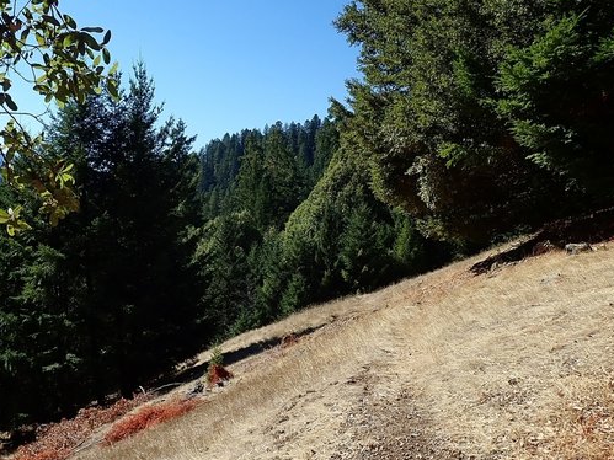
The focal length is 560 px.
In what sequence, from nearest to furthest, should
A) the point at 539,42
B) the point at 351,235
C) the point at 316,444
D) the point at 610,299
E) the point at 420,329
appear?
the point at 316,444, the point at 610,299, the point at 420,329, the point at 539,42, the point at 351,235

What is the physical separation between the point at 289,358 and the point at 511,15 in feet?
38.1

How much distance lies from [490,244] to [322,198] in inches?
702

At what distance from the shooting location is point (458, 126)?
59.5 ft

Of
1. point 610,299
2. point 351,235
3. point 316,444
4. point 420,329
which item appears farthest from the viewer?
point 351,235

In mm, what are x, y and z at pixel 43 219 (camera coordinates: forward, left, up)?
(15383, 7688, 311)

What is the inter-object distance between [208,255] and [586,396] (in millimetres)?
16757

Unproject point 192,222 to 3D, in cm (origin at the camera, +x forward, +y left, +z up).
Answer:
(2091, 441, 31)

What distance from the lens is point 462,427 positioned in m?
7.20

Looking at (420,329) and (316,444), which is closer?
(316,444)

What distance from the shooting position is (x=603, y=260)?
1342 cm

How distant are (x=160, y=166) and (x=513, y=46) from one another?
11846mm

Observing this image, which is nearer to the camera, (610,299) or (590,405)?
(590,405)

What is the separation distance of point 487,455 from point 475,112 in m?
13.3

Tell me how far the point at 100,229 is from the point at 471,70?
495 inches

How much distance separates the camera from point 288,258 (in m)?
46.8

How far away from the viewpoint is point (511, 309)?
12162mm

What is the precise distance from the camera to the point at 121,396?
60.4 ft

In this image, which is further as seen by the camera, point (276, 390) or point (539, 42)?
point (539, 42)

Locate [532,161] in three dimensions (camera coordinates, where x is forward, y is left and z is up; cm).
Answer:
(1838, -689, 211)

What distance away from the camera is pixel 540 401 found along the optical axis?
7.14 meters

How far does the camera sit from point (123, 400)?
17.0 metres

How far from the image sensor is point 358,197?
4519 centimetres
